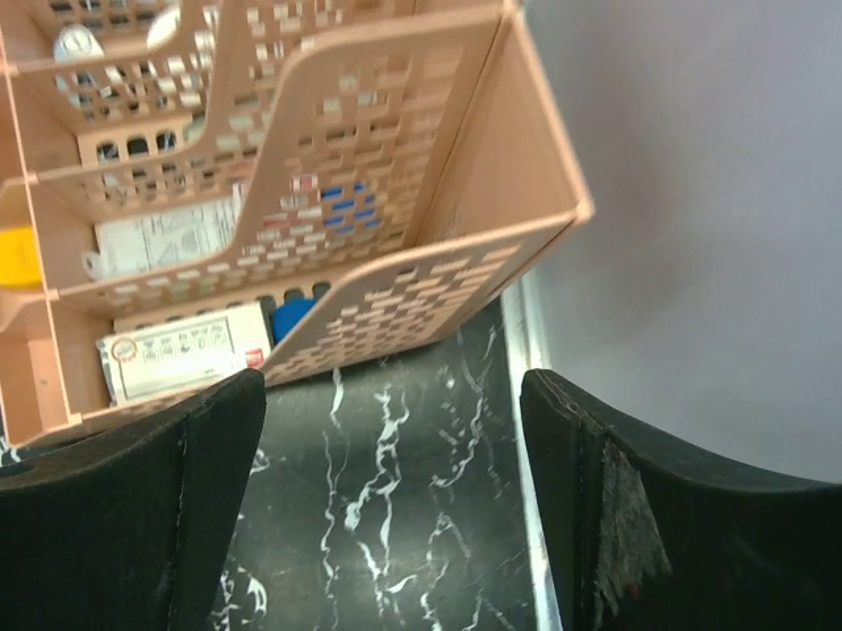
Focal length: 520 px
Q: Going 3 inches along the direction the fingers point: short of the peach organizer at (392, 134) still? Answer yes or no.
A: Yes.
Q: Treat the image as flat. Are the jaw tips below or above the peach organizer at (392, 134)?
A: Below.
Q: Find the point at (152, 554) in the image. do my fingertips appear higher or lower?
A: Higher.
